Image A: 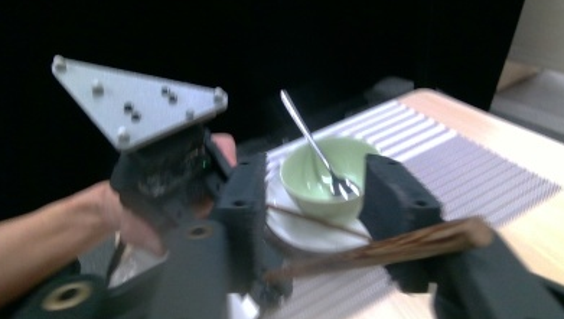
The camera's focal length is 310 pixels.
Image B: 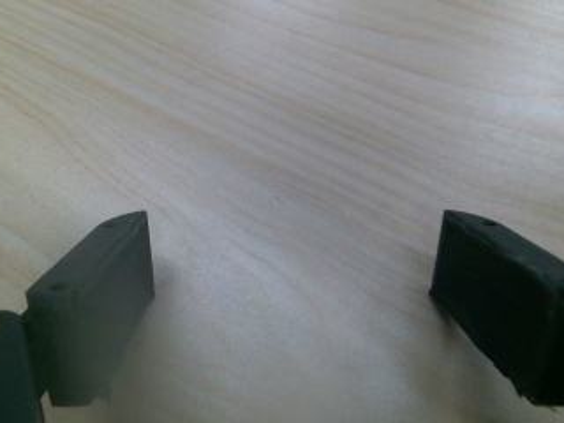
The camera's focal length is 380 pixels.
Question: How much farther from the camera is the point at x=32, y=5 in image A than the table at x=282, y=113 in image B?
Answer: 2.5 feet

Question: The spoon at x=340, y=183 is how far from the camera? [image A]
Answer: About 1.3 feet

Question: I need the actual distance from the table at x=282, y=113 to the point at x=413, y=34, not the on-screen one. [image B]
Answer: About 0.2 feet

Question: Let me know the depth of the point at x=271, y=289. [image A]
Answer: About 0.6 feet

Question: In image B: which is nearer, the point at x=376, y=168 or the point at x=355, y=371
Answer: The point at x=355, y=371

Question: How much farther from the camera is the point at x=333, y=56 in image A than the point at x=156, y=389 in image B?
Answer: 4.7 feet

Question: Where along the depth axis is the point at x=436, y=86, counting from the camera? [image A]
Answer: About 5.1 feet

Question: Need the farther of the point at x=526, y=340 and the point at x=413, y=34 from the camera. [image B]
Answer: The point at x=413, y=34

